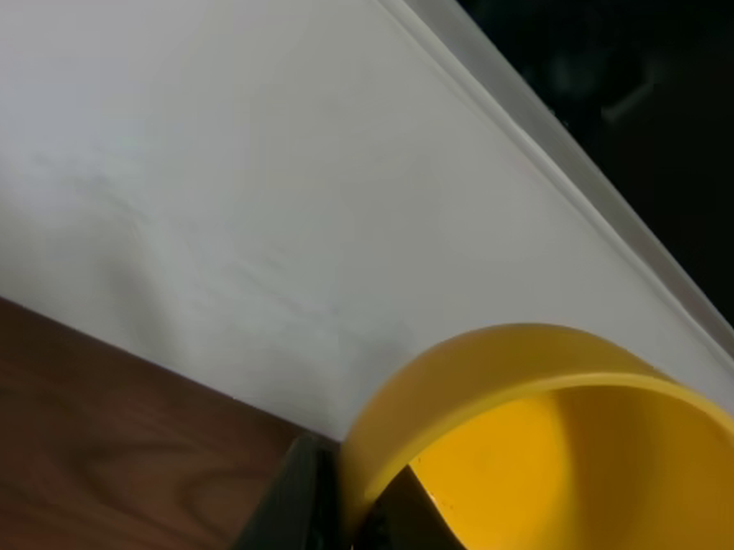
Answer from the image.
the surface at 168,340 further than 30cm from cam
(A) No
(B) Yes
Answer: B
Estimate the distance between the camera and the surface at 15,340.
(A) 39.3cm
(B) 20.7cm
Answer: A
The surface at 2,63 — depth?
(A) 29.0cm
(B) 46.1cm
Answer: A
Which sits closer to the camera, the surface at 224,386 or the surface at 314,168, in this frame?
(A) the surface at 224,386
(B) the surface at 314,168
Answer: B
Looking at this photo, what's the depth of the surface at 411,128?
(A) 22.4cm
(B) 52.9cm
(C) 34.4cm
(D) 14.6cm
Answer: C
What's the depth to the surface at 156,197?
(A) 17.3cm
(B) 35.9cm
(C) 153.9cm
(D) 74.3cm
Answer: B
